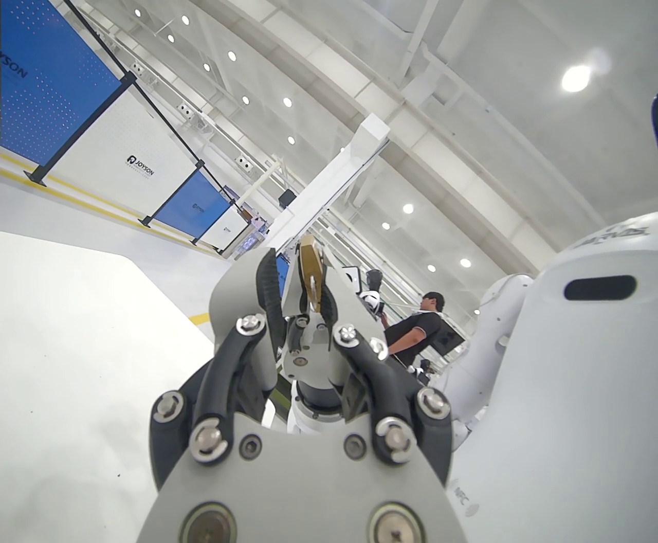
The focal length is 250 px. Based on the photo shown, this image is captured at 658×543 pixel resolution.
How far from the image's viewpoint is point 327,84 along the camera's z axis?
19.905 ft

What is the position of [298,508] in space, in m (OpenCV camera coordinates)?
(-0.003, 0.057, 0.057)

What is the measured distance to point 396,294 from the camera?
7.153 meters

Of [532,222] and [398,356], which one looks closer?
[398,356]

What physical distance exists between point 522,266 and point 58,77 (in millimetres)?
8120

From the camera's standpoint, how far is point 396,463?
64 millimetres

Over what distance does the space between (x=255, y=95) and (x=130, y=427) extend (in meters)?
8.676

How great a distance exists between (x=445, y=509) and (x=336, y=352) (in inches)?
2.29

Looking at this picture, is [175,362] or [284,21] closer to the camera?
[175,362]

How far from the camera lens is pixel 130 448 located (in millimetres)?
281

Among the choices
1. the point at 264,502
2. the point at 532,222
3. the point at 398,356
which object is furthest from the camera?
the point at 532,222

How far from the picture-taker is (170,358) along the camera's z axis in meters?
0.472

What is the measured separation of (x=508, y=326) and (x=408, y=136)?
6.822m

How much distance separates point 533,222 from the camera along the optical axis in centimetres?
573.5

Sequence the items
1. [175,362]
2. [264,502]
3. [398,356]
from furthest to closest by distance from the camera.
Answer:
[398,356], [175,362], [264,502]

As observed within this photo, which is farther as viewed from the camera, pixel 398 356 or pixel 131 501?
pixel 398 356

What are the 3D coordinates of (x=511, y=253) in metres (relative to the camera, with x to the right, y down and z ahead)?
(4.837, -0.515, 5.736)

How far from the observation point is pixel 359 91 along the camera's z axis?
5988 millimetres

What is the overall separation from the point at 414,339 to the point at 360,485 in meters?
1.974

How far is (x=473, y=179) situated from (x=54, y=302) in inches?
287.49

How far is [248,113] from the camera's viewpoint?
7217 millimetres

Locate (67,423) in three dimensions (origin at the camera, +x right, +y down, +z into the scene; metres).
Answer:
(-0.264, 0.161, 0.241)

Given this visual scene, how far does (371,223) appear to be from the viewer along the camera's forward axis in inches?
296.84
